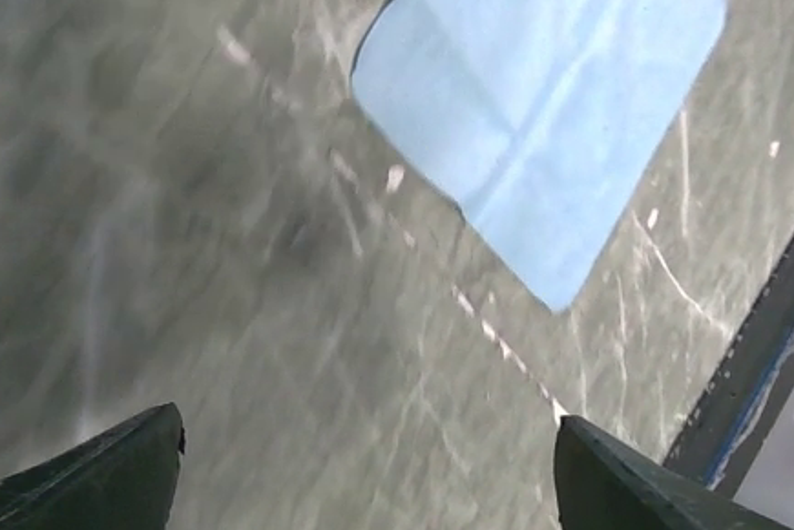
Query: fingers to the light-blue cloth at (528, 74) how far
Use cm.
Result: It's 12.6 centimetres.
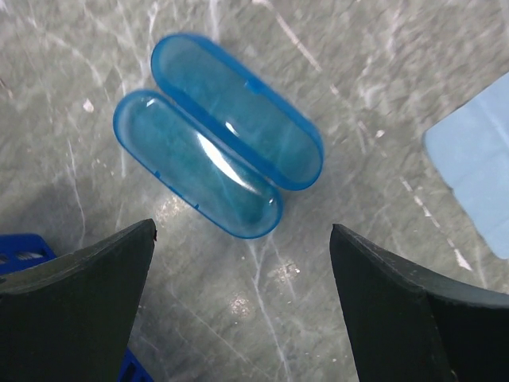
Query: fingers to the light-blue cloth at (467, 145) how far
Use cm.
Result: It's 24.6 centimetres.
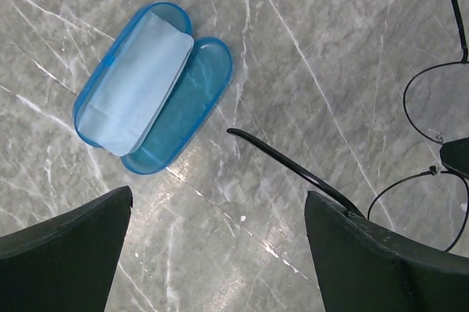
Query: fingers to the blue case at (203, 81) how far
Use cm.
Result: It's 20.9 centimetres.
